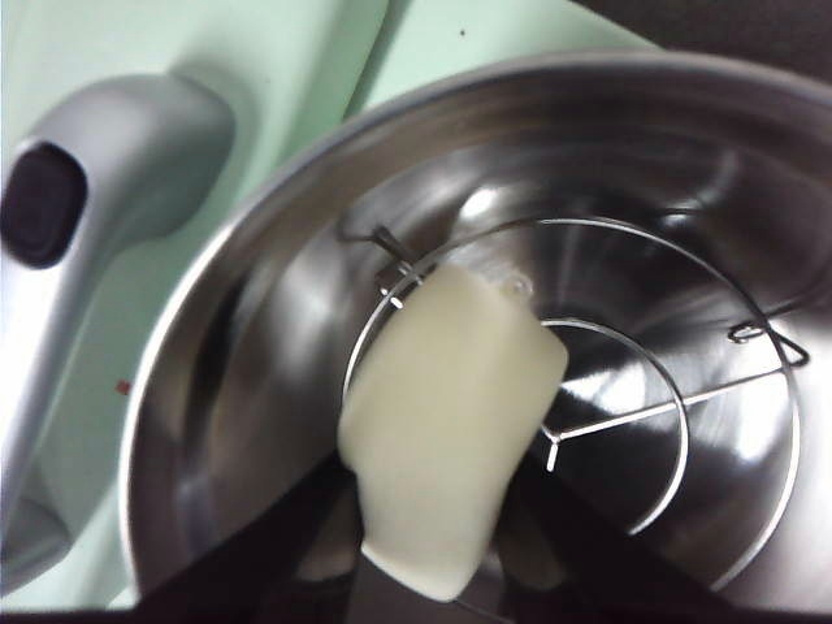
Grasp planning: width of the smooth white bun near x=449, y=421, in centimeters? Round it. Reply in plain English.
About 3cm, judging by the image.

Looking at this photo, what's the depth of the smooth white bun near x=449, y=421, in centimeters? Round it. Reply in plain English.
It's 10cm away.

How much length does the smooth white bun near x=449, y=421 have, in centimeters? Round it. Reply in plain English.
It comes to about 5cm.

